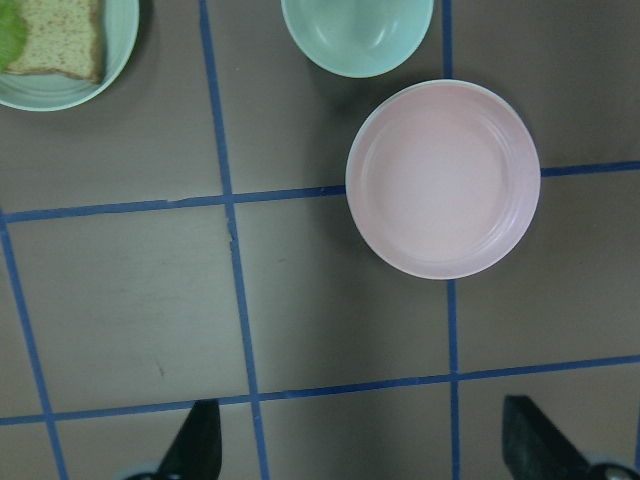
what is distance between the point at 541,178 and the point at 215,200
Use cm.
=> roughly 36.2 centimetres
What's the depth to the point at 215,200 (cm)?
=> 50.5 centimetres from the camera.
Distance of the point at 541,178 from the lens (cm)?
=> About 51.8 centimetres.
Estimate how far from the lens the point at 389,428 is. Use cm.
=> That's 58.0 centimetres.
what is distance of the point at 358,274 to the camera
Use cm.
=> I'd say 53.3 centimetres.
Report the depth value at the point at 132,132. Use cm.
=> 48.3 centimetres.
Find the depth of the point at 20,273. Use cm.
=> It's about 51.0 centimetres away.
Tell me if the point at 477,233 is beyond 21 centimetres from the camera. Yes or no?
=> Yes.
